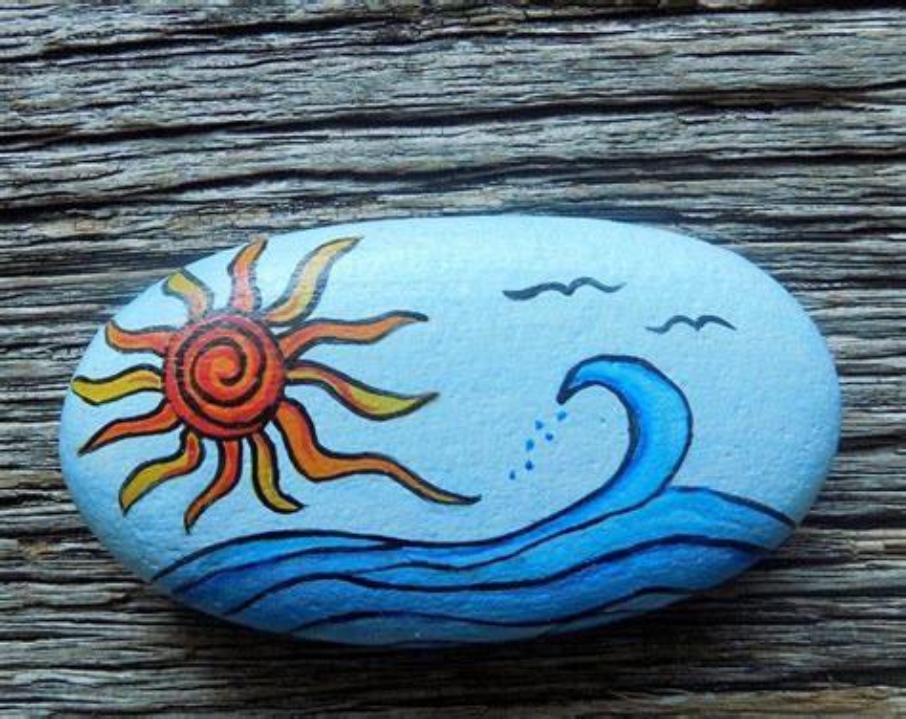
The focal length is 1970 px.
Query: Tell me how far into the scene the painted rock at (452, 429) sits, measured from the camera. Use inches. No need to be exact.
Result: 10
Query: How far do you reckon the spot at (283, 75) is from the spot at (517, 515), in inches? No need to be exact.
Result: 3
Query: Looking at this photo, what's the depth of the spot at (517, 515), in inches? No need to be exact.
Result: 10
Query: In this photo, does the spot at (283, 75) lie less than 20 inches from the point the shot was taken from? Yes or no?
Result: Yes
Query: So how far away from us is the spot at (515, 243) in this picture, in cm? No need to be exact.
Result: 26
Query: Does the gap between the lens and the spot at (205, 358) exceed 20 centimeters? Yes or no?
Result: Yes
